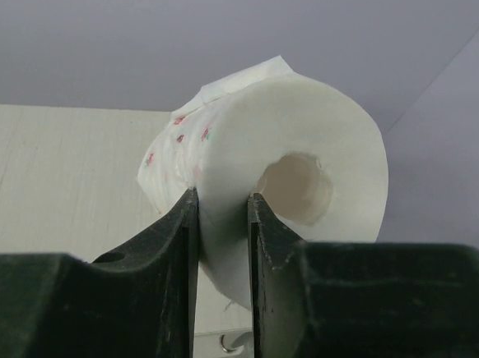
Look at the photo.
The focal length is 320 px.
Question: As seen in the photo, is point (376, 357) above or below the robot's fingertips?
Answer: Below

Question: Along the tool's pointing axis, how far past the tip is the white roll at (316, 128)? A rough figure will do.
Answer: 0.03 m

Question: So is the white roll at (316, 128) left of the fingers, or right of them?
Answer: Right

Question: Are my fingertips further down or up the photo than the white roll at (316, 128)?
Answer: Down

